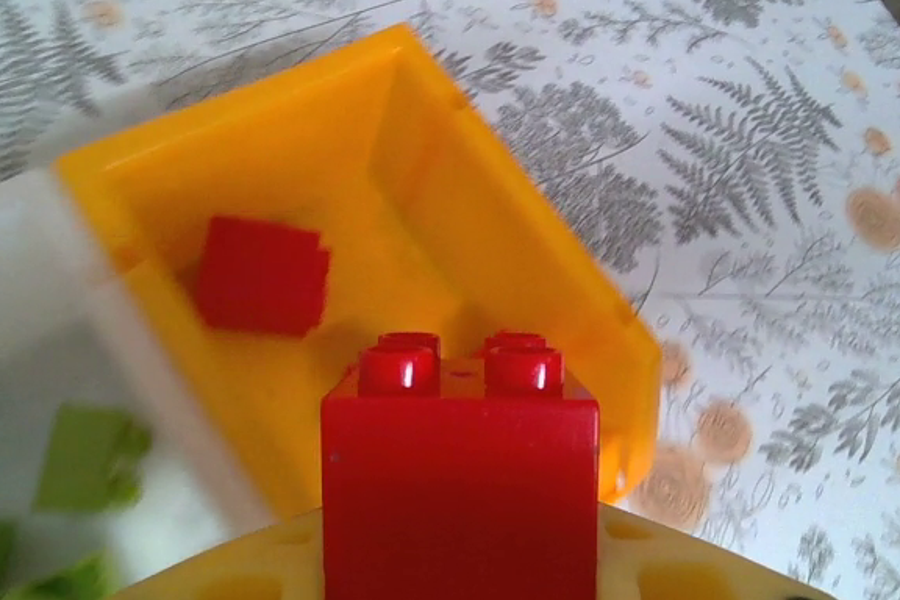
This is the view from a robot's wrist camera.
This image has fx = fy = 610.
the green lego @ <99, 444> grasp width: 2.6 centimeters
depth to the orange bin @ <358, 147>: 23.5 centimeters
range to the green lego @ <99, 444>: 18.1 centimeters
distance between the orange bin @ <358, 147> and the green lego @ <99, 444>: 13.6 centimeters
